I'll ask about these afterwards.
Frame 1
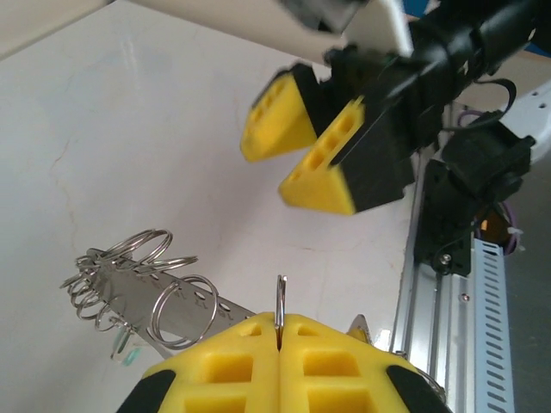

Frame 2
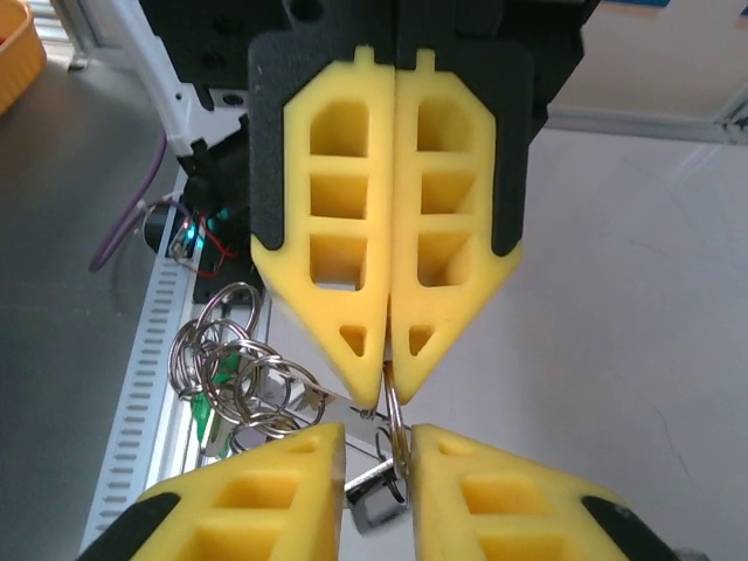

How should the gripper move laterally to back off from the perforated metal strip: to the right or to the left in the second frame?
right
